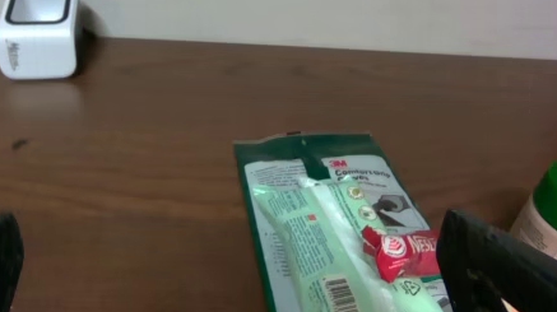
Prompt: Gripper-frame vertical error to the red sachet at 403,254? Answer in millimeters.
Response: The gripper's vertical error to the red sachet at 403,254, expressed in its own frame, is 107 mm down.

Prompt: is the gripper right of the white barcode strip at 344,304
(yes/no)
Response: no

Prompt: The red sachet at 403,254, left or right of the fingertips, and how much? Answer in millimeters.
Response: My estimate is 102 mm to the right.

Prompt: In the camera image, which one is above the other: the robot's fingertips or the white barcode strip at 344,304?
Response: The robot's fingertips appear above the white barcode strip at 344,304 in the camera image.

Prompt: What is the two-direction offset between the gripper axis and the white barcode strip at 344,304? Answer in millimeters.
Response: Move the gripper 67 mm to the right and 129 mm down.

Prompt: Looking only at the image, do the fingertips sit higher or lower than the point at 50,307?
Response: In the image, the fingertips appear higher than the point at 50,307.

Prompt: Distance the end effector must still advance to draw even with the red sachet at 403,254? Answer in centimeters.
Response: 10.5 cm more.

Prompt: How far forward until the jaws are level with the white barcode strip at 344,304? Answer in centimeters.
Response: Still 9.0 cm.

